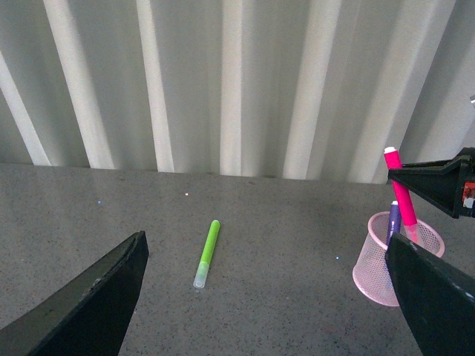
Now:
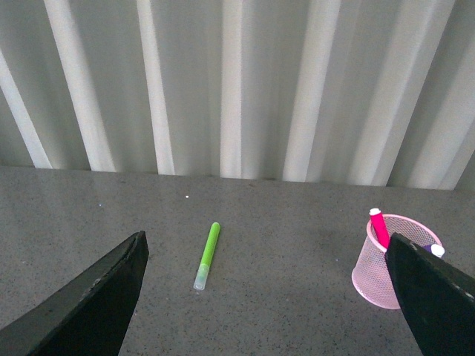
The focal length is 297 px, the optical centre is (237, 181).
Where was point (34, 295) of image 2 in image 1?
[33, 293]
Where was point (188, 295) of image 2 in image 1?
[188, 293]
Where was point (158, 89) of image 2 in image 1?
[157, 86]
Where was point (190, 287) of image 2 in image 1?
[190, 285]
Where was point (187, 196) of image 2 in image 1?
[186, 194]
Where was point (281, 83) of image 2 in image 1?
[281, 80]
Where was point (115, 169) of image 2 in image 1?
[114, 166]
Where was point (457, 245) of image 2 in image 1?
[458, 243]
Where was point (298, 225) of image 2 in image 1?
[298, 223]
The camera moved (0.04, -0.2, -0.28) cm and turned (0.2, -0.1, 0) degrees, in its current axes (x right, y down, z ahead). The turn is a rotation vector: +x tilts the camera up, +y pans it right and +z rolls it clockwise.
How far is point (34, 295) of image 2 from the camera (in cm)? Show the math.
In image 1: (33, 293)
Lens distortion: small
Corrected for the turn = (33, 293) rotated by (-0.2, 0.1, 0) degrees = (33, 294)
Parallax in x = 33 - 34 = -1 px, too small to triangulate
Depth ≈ 39.9 cm
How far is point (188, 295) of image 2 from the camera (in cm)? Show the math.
In image 1: (188, 293)
Lens distortion: small
Corrected for the turn = (188, 293) rotated by (-0.2, 0.1, 0) degrees = (188, 294)
Parallax in y = 294 - 295 = -1 px, too small to triangulate
Depth ≈ 40.8 cm
